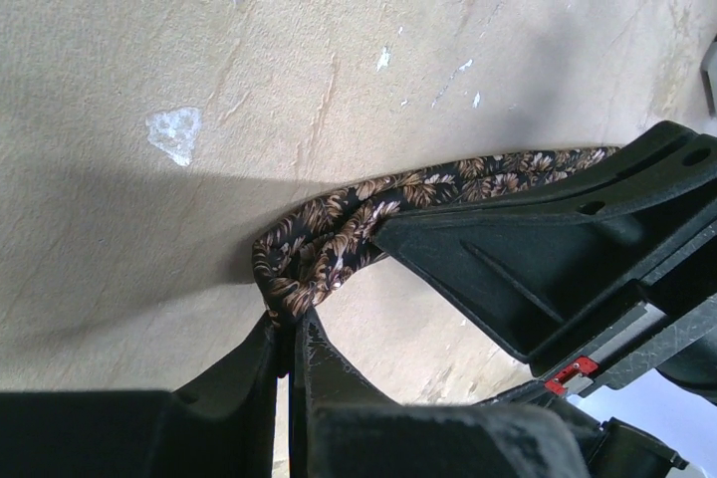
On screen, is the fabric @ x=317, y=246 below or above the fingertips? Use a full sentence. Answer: In the camera image, the fabric @ x=317, y=246 is above the fingertips.
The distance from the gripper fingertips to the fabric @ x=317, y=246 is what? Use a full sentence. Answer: From the fingertips, the distance to the fabric @ x=317, y=246 comes to 32 millimeters.
